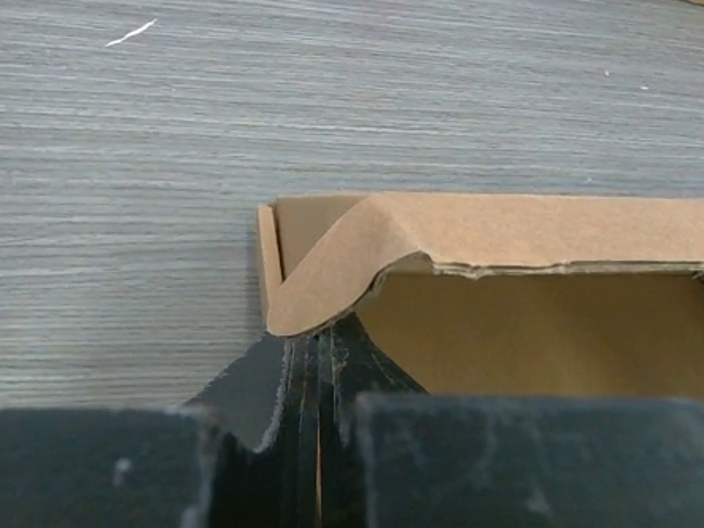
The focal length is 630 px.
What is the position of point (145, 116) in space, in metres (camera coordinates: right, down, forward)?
(-0.084, -0.060, 0.248)

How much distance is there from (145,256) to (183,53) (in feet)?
0.317

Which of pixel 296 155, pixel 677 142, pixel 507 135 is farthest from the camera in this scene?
pixel 677 142

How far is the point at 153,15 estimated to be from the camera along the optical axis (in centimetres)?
26.8

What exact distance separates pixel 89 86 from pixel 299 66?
0.090 meters

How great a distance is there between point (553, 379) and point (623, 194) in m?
0.108

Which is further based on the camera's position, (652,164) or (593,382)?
(652,164)

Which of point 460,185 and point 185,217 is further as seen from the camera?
point 460,185

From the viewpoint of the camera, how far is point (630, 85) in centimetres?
32.3

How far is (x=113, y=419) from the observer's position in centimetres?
3.5

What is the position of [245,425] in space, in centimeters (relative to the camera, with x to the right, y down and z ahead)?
(-1.3, 1.9, 7.4)

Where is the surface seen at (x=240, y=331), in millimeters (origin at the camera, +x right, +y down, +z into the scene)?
(-40, 24, 225)

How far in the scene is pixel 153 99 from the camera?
0.252 metres

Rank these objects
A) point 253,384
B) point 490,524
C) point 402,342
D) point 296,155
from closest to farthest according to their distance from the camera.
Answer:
point 490,524, point 253,384, point 402,342, point 296,155

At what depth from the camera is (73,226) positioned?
0.224 metres

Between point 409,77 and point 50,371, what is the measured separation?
19.6cm

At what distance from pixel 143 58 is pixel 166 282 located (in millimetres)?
102

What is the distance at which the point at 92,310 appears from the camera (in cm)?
21.5

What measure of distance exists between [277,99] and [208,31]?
0.046 metres

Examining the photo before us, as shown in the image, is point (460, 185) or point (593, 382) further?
point (460, 185)

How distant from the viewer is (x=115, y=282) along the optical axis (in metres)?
0.221

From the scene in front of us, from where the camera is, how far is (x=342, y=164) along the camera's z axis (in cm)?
26.2

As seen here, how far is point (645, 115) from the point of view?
0.317 meters
